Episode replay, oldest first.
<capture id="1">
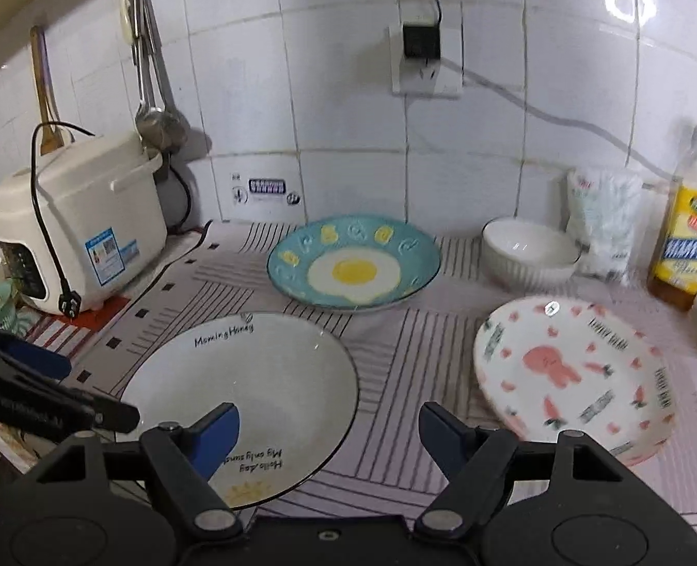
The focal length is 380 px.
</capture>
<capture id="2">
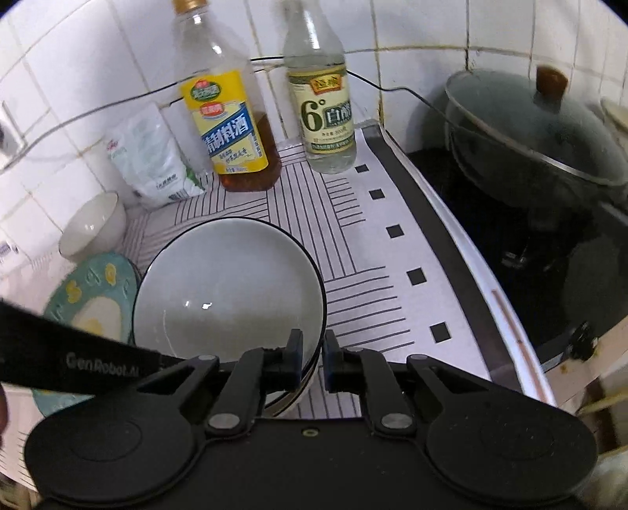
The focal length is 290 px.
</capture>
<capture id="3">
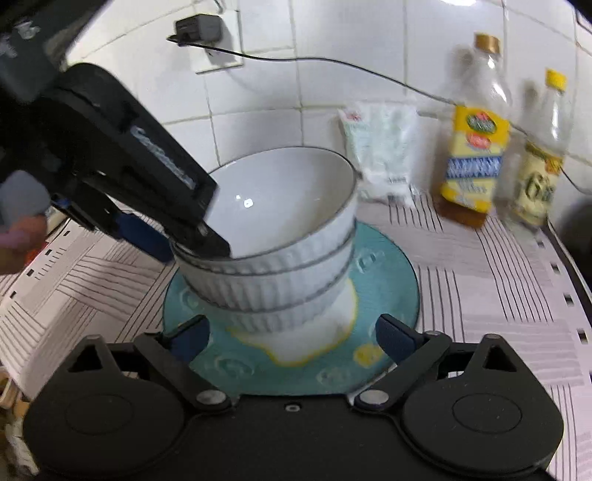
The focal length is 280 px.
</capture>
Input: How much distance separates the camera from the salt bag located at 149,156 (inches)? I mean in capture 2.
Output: I'd say 12.2 inches.
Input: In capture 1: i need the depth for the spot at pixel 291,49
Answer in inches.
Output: It's roughly 17.2 inches from the lens.
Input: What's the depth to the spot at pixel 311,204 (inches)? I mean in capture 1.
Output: Around 22.1 inches.
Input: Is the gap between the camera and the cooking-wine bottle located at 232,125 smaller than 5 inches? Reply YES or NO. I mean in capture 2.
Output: NO.
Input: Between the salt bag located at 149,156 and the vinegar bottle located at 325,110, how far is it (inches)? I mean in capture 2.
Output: I get 8.8 inches.
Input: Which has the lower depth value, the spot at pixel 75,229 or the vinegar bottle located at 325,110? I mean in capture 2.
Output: The nearer one is the vinegar bottle located at 325,110.
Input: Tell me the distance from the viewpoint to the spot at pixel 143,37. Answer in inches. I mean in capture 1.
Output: I'd estimate 16.8 inches.
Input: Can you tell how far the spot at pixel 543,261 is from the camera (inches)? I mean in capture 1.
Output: I'd estimate 16.8 inches.
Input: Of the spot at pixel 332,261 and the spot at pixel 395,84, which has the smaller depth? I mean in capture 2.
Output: The spot at pixel 332,261.
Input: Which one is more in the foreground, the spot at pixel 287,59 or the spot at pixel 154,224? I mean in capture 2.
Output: That's the spot at pixel 287,59.
